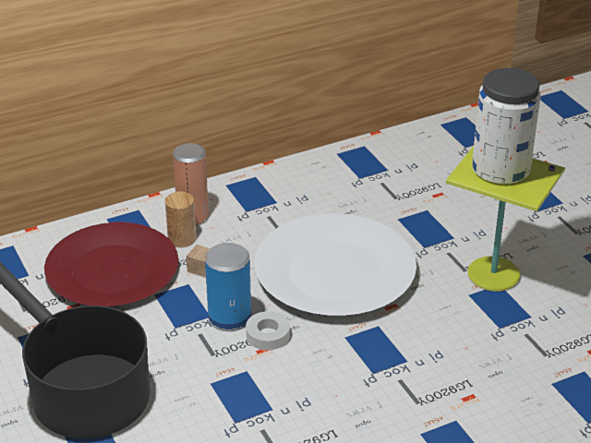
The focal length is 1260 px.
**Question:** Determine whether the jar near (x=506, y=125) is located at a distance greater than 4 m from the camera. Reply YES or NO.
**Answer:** NO

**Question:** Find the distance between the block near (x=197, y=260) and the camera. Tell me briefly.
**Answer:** The block near (x=197, y=260) lies at roughly 1.98 m from the camera.

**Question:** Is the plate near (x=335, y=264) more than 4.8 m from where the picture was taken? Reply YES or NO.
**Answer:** NO

